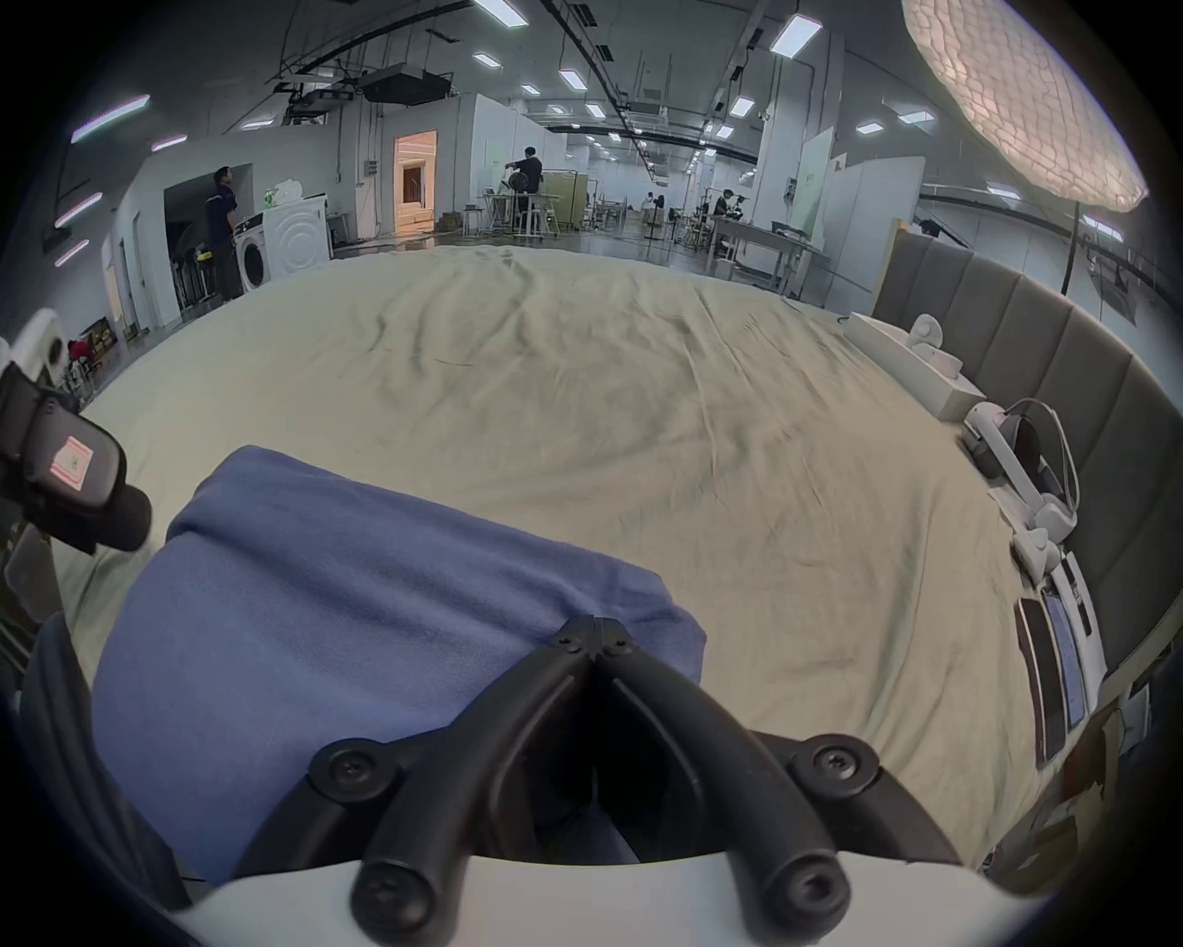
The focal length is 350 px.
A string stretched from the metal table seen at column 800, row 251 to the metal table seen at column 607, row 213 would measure four thousand three hundred thirty millimetres.
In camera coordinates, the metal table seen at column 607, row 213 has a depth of five thousand three hundred sixty-four millimetres.
